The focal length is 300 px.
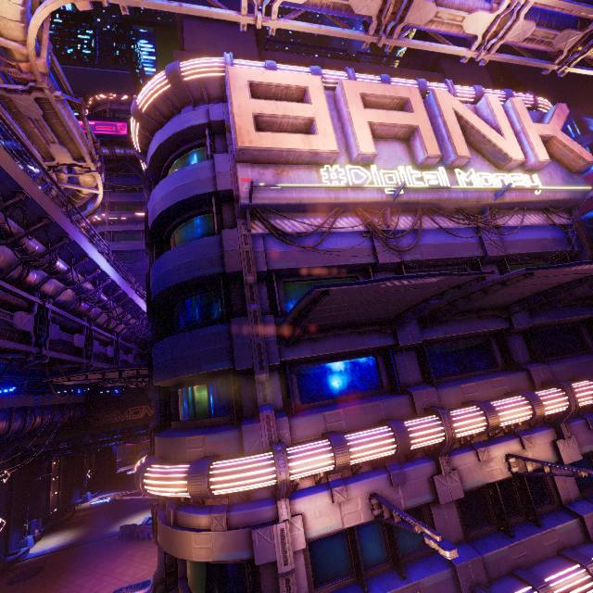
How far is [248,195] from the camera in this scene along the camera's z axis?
366 inches

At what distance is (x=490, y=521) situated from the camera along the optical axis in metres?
9.73

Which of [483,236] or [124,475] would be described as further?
[124,475]

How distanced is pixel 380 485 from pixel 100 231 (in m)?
45.1

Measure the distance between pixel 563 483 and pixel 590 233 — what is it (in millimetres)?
11292

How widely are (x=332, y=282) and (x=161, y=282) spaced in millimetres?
6058

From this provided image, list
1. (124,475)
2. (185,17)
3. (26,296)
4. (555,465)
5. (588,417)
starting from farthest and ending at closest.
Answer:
1. (124,475)
2. (185,17)
3. (26,296)
4. (588,417)
5. (555,465)

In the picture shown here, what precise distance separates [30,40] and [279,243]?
434 inches

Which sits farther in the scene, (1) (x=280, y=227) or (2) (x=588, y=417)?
(2) (x=588, y=417)

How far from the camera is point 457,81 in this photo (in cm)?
1848

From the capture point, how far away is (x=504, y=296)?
387 inches

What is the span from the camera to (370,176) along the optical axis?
1055cm

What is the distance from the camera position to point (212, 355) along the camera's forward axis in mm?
8797

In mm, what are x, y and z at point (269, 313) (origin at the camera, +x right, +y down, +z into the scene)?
(-907, 569, 9836)

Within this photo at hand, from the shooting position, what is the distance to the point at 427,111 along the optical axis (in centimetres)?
1227

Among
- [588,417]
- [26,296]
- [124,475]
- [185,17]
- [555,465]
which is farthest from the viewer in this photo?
[124,475]

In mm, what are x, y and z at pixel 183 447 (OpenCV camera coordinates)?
(-3227, 4316, 8500)

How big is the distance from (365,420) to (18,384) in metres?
31.8

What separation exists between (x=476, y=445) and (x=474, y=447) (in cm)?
11

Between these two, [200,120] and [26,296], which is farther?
[26,296]

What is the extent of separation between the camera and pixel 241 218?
9.86 metres

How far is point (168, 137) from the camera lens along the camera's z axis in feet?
37.5

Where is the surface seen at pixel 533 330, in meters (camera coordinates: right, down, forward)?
(9.79, 1.40, 12.27)
